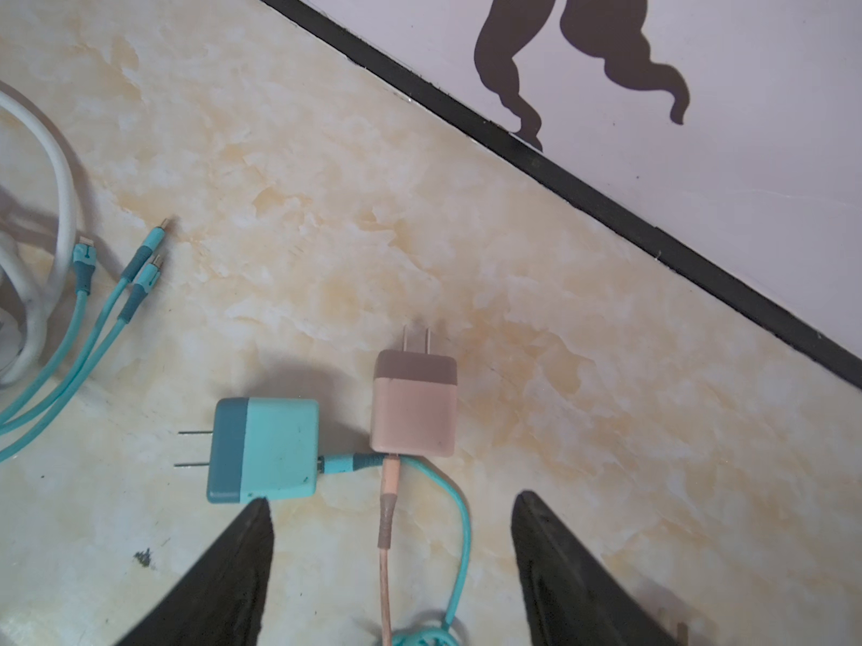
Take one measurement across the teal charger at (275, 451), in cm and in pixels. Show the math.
Physical size ≈ 4.6 cm
Endpoints: (211, 449), (317, 453)
Size in the image = √((317 − 211)² + (453 − 449)²) = 106 px
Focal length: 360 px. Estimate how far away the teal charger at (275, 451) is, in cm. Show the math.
Distance = focal length × physical size ÷ size in the image = 360 × 4.6 ÷ 106 = 15.6 cm
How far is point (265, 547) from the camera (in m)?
0.09
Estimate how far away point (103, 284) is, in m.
0.20
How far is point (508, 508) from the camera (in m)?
0.19
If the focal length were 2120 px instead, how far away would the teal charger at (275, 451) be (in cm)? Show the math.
Distance = focal length × physical size ÷ size in the image = 2120 × 4.6 ÷ 106 = 92.0 cm
